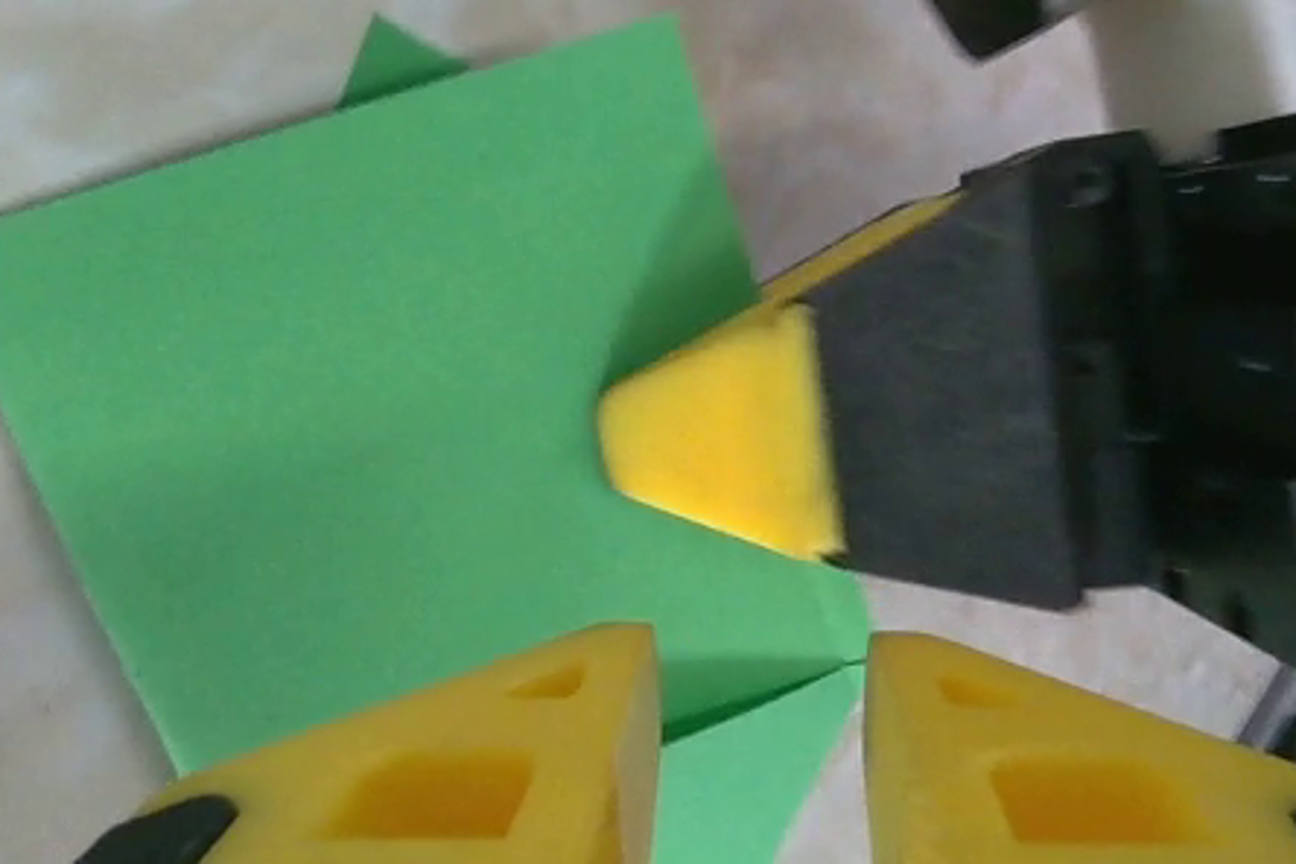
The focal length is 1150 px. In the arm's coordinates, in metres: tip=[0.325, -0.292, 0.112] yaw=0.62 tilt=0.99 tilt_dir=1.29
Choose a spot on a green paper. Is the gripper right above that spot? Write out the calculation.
Green paper: at (296, 366)
Where the gripper would land: (257, 565)
Error right in the image ≈ 0.003 m
Error up in the image ≈ 0.026 m
Image right, in the arm's axes = (cos(yaw), sin(yaw)) = (cos(0.62), sin(0.62)) = (0.814, 0.581)
Image up, in the arm's axes = (-sin(yaw), cos(yaw)) = (-0.581, 0.814)
Move = error right * image right + error up * image up = 0.003 * (0.814, 0.581) + 0.026 * (-0.581, 0.814) = (-0.013, 0.023) m
Goal = tip + move = (0.325, -0.292) + (-0.013, 0.023) = (0.312, -0.269) m
Length of the move = sqrt((-0.013)^2 + 0.023^2) = 0.026 m
Lined up (within 0.02 m)? 0.026 >= 0.02, so no
